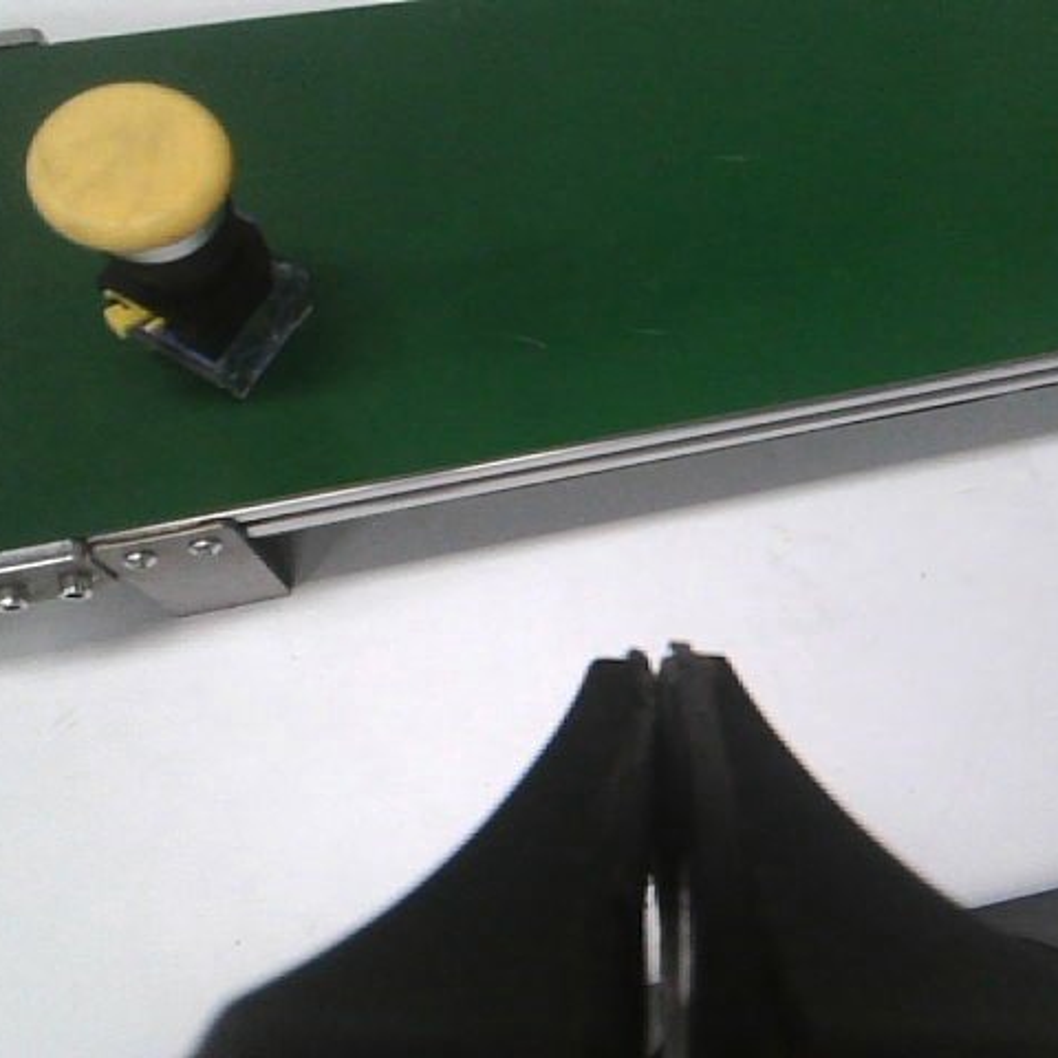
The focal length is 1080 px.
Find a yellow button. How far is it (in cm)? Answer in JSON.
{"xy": [128, 159], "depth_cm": 21.4}
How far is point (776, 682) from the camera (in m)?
0.337
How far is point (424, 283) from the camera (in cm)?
29.5
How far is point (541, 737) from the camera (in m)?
0.324
